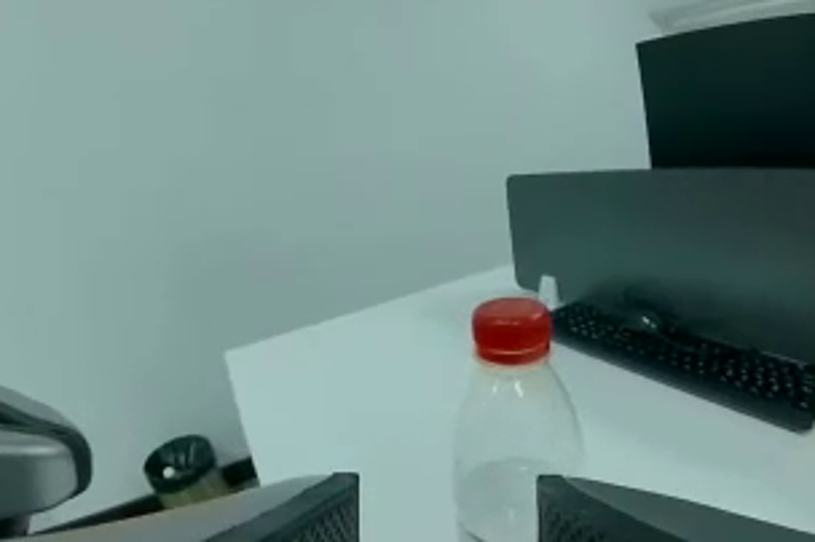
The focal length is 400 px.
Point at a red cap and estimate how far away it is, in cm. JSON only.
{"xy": [513, 328], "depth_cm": 15.6}
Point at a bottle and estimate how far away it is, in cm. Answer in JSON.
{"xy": [521, 433], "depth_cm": 15.5}
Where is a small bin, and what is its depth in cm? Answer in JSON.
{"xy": [180, 470], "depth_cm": 107.0}
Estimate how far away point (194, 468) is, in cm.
108.2
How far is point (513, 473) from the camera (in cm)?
15.5
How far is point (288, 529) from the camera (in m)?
0.066
